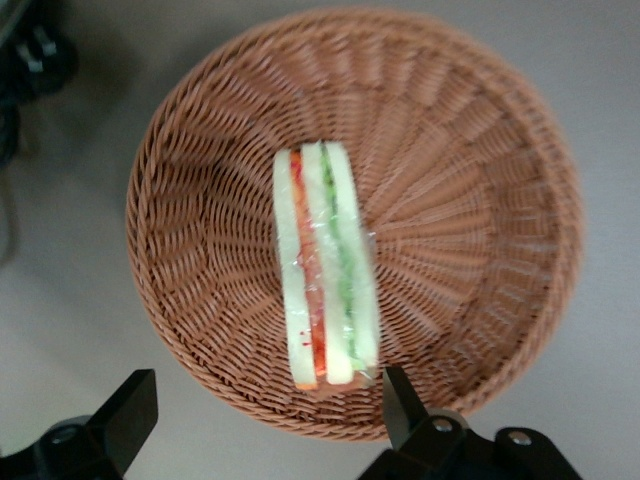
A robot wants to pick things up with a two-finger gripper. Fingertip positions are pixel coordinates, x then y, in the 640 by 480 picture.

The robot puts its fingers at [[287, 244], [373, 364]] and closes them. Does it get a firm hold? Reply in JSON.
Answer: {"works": false, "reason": "slips"}

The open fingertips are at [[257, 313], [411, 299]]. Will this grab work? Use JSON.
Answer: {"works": true}

